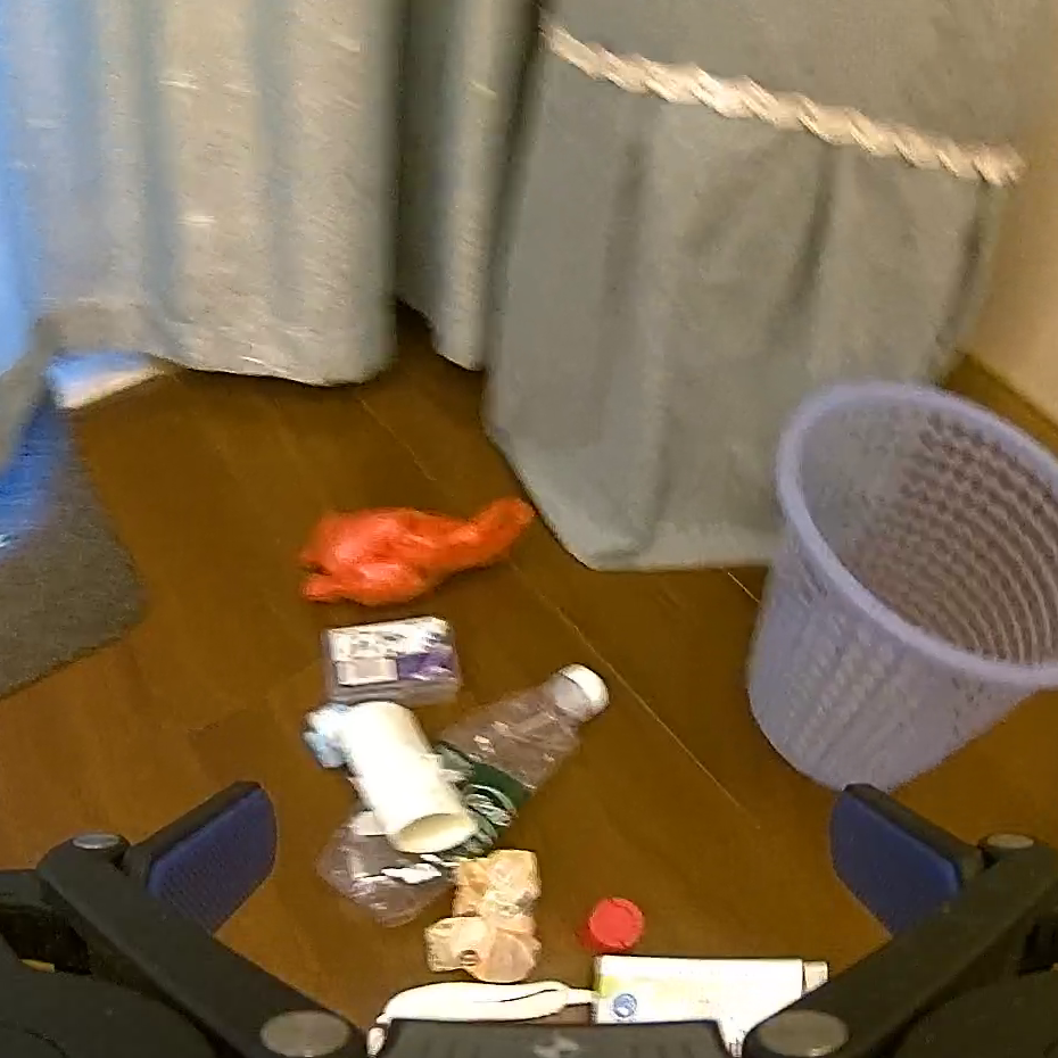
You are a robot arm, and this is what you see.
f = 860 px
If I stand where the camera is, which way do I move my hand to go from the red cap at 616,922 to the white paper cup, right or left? left
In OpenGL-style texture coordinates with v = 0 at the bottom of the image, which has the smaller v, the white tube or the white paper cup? the white tube
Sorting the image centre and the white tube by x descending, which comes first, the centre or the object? the object
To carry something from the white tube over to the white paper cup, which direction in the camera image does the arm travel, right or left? left
